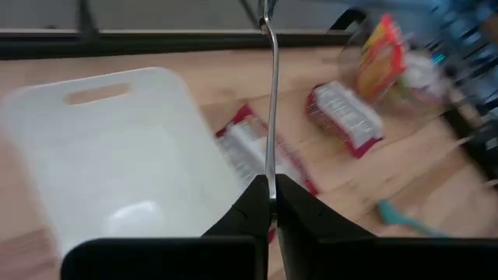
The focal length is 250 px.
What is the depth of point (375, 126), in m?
0.385
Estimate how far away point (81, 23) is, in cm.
29.4
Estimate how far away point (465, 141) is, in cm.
58.7
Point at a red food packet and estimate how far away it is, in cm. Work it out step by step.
Pixel: (338, 111)
Edges: (312, 90), (376, 143)
Apparent span = √((376 − 312)² + (143 − 90)²) = 83 px
True span ≈ 12.8 cm
Distance from the camera = focal length × true span / apparent span = 250 × 12.8 / 83 = 38.6 cm
